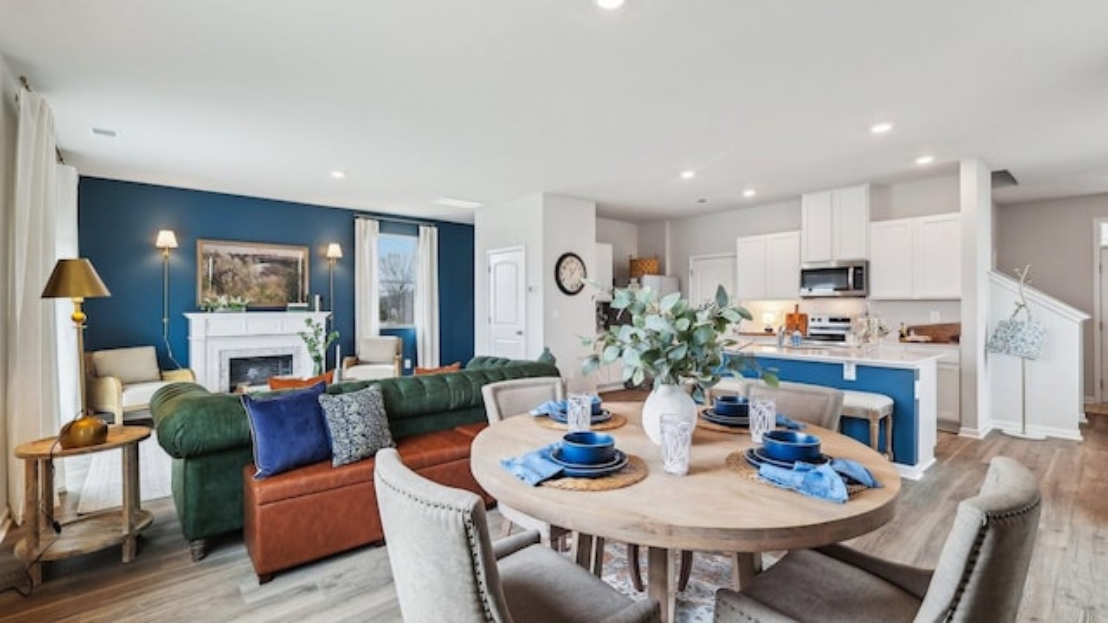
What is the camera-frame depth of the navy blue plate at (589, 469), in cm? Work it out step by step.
Edges: (555, 466), (628, 461)
True size parallel to the image plane ≈ 20.0 cm
Size in the image = √((628 − 555)² + (466 − 461)²) = 73 px
Focal length ≈ 520 px
Distance = focal length × true size / size in the image = 520 × 20.0 / 73 = 142.5 cm
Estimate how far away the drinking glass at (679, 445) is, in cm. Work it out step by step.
Edges: (678, 415), (671, 474)
True size parallel to the image plane ≈ 16.8 cm
Size in the image = √((678 − 671)² + (474 − 415)²) = 59 px
Distance = focal length × true size / size in the image = 520 × 16.8 / 59 = 148.1 cm
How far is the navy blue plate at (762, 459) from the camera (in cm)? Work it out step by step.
Edges: (744, 456), (828, 463)
True size parallel to the image plane ≈ 24.0 cm
Size in the image = √((828 − 744)² + (463 − 456)²) = 84 px
Distance = focal length × true size / size in the image = 520 × 24.0 / 84 = 148.6 cm
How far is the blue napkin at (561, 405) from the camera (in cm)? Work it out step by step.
Edges: (530, 410), (603, 409)
True size parallel to the image plane ≈ 30.3 cm
Size in the image = √((603 − 530)² + (410 − 409)²) = 73 px
Distance = focal length × true size / size in the image = 520 × 30.3 / 73 = 215.8 cm
